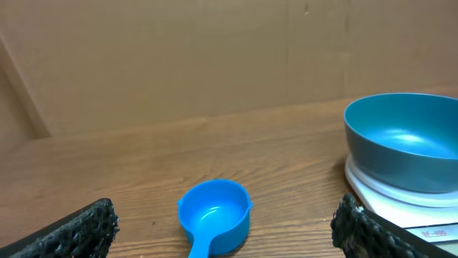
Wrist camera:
left/right shift for the blue bowl near [401, 127] (inches; use signs: + is left): -10.5
shift to point the jaws at the white scale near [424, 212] (inches; use signs: + is left and down): -8.6, 4.9
forward reach from the fingertips to the blue bowl near [401, 127] (inches): 9.9
remaining TCP advance to the white scale (inches): 4.7
